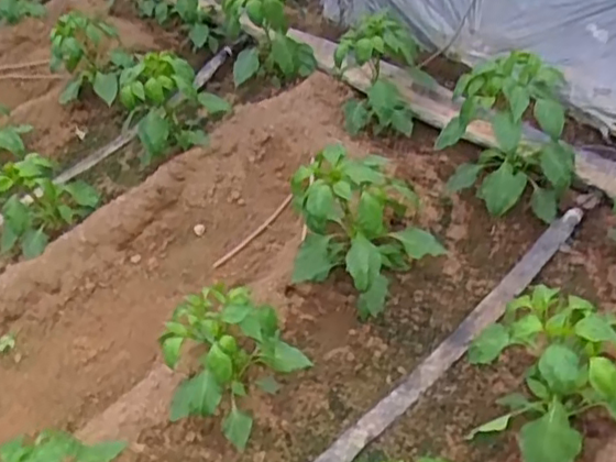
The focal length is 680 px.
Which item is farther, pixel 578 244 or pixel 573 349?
pixel 578 244

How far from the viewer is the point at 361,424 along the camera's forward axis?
5.067 feet

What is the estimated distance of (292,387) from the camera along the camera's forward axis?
5.330 feet

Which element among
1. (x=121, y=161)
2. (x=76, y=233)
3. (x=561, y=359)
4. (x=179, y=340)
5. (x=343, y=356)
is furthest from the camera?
(x=121, y=161)

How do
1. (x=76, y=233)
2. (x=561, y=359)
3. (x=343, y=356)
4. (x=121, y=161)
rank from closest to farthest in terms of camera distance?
(x=561, y=359) < (x=343, y=356) < (x=76, y=233) < (x=121, y=161)

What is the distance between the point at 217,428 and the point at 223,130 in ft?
2.91

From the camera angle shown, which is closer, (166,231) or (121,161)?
(166,231)

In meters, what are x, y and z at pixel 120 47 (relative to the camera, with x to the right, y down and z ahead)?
(-0.637, -0.623, 2.309)

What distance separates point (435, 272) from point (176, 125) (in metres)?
0.89

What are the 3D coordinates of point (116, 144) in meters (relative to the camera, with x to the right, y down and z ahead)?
(-0.622, -0.280, 2.205)

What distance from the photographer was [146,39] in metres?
2.58

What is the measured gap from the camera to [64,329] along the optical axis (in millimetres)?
1860

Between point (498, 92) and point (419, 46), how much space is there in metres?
0.59

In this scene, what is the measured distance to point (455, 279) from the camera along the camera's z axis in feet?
5.80

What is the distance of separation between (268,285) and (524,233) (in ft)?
2.36

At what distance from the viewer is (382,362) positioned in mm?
1632

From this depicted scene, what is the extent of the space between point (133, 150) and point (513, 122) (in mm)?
1215

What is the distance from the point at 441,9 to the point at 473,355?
115.3cm

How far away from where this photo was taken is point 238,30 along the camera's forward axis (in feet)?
7.06

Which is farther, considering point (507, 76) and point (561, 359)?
point (507, 76)

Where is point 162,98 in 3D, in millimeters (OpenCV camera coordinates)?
(-426, -388, 1988)

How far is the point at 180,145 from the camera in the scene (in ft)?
6.78

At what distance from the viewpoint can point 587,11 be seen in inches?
84.82
